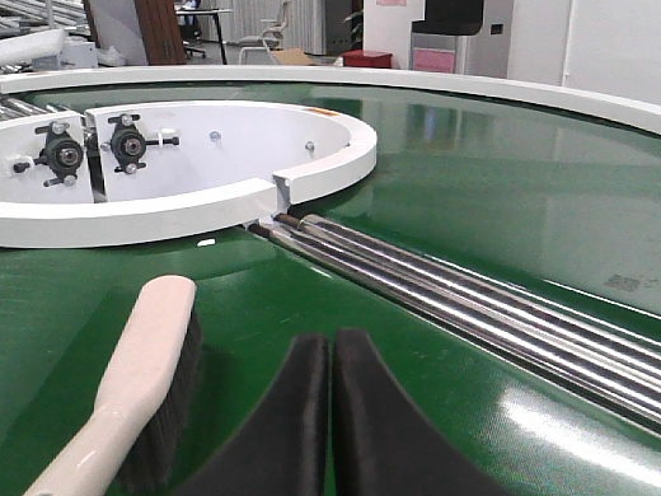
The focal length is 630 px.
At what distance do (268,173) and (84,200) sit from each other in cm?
32.0

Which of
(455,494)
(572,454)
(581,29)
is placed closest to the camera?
(455,494)

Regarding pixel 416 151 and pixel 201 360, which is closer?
pixel 201 360

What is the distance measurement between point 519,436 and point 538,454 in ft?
0.052

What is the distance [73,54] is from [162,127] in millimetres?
985

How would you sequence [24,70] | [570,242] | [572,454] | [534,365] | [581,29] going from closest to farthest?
[572,454], [534,365], [570,242], [24,70], [581,29]

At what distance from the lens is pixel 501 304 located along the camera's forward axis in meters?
0.524

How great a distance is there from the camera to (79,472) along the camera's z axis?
9.66 inches

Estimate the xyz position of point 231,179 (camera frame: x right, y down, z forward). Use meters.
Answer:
(-0.182, -0.127, 1.158)

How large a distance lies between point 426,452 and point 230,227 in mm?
613

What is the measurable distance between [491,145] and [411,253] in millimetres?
463

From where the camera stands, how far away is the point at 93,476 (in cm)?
24.8

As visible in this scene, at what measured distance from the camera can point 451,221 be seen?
2.294ft

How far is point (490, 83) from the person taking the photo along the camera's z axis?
1421 millimetres

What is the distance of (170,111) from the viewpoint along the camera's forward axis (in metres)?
1.126

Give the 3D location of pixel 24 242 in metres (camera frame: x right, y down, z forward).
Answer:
(-0.298, -0.006, 0.615)

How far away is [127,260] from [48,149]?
0.504 m

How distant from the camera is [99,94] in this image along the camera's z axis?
4.841 feet

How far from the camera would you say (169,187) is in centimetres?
116.0

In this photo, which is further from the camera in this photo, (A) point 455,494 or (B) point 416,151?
(B) point 416,151

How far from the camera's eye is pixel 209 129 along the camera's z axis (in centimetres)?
114.3

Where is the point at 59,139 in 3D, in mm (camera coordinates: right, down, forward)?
(-439, -176, 1010)

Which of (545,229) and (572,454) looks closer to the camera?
(572,454)
